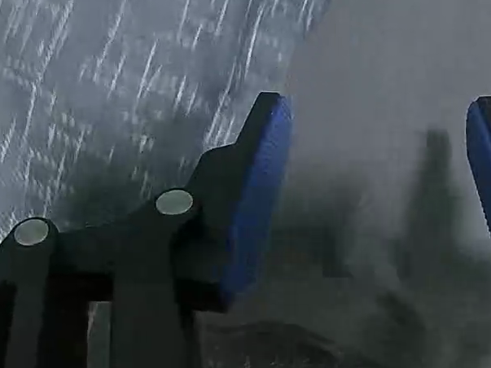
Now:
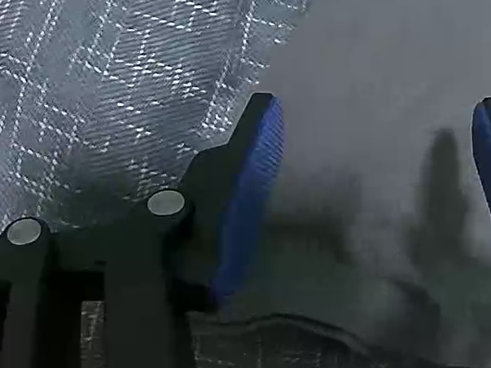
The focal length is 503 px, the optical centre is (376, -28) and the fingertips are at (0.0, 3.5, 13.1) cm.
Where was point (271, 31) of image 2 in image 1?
[274, 50]
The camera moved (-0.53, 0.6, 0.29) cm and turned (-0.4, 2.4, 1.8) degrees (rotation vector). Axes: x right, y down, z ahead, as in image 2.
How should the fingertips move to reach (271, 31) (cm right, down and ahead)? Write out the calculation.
In image 1: (274, 50)
Lens distortion: small
With the camera's turn undone = (274, 50) rotated by (0.4, -2.4, -1.8) degrees = (254, 51)
Disparity in y = 51 - 31 = 20 px
Pixels from centre = 51 - (-28) = 79 px
Depth = (focal length × move down - pixels from centre × move ahead) / disparity = (503 × 0.6 - 79 × 0.29) / 20 = (301.8 - 22.91) / 20 = 278.89 / 20 = 13.9 cm
Right of the camera = (x - centre x) × depth / focal length = (271 - 376) × 13.9 / 503 = -2.9 cm
Down from the camera = (y - centre y) × depth / focal length = (31 - (-28)) × 13.9 / 503 = 1.6 cm
From the fingertips = (right, down, depth) - fingertips = (-2.9, 1.6, 13.9) - (0.0, 3.5, 13.1) = (-2.9, -1.9, 0.8) cm
Between the fingers? maybe
